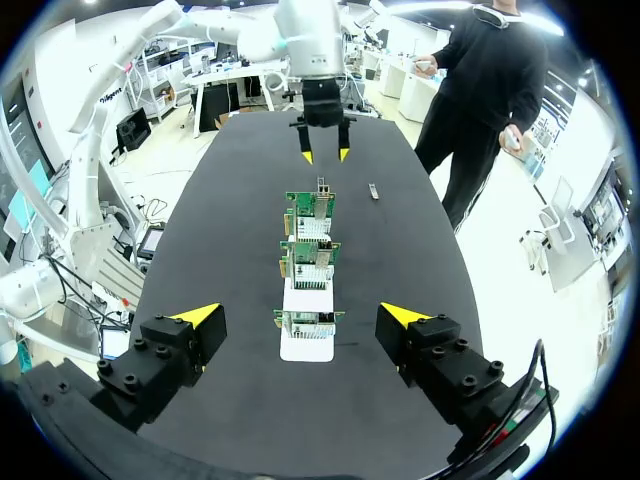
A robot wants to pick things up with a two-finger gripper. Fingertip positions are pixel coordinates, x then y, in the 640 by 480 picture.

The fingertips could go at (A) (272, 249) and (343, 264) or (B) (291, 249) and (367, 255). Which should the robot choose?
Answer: A

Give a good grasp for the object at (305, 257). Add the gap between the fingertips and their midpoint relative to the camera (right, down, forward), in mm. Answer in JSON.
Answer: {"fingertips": [[276, 247], [340, 263]], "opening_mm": 76, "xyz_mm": [0, 26, 240]}

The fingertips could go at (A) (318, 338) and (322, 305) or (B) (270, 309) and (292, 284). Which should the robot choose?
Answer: A

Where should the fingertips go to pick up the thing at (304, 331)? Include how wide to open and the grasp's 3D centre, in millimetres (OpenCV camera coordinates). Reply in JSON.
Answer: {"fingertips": [[300, 339], [308, 297]], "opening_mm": 46, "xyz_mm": [-3, 86, 202]}

